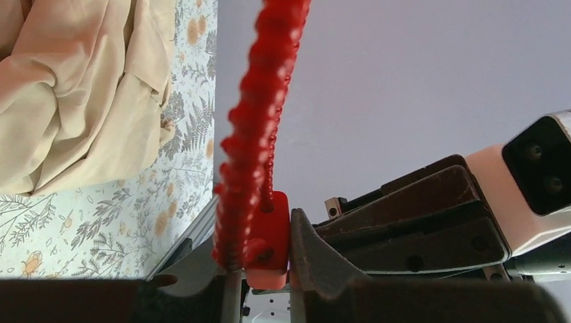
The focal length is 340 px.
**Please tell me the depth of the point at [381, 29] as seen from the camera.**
approx. 0.660 m

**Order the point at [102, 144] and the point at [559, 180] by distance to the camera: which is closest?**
the point at [559, 180]

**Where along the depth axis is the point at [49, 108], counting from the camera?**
approx. 0.203 m

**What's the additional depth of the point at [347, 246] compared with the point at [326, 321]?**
approx. 0.148 m

